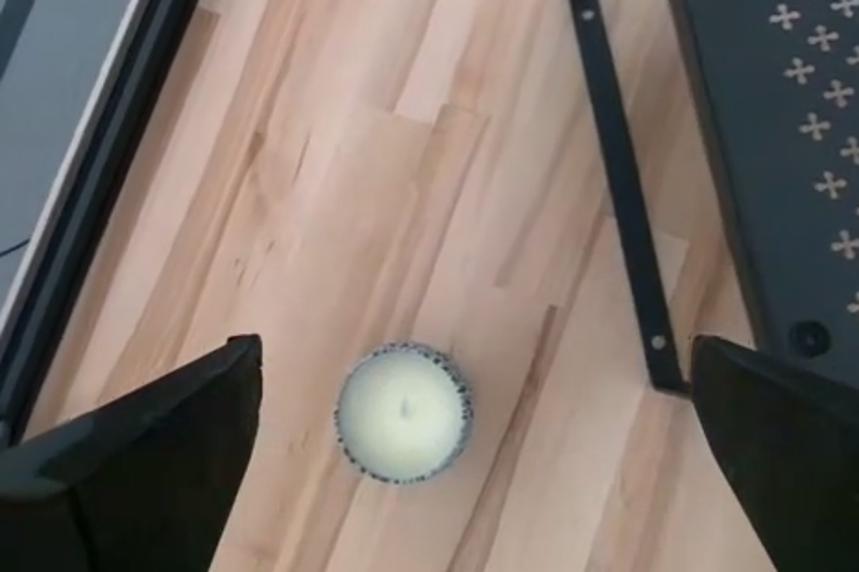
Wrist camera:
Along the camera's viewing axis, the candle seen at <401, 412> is 10.4 in out.
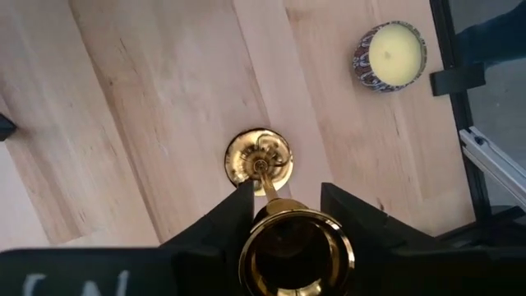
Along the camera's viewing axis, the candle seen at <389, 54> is 9.6 in out.
